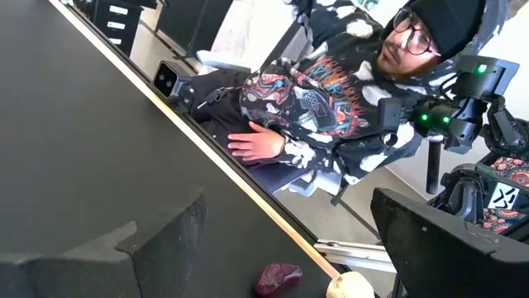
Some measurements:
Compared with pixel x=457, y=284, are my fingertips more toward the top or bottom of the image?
top
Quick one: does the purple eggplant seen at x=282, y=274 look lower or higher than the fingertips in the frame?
lower
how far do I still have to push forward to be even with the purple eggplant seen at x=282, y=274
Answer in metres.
0.103 m
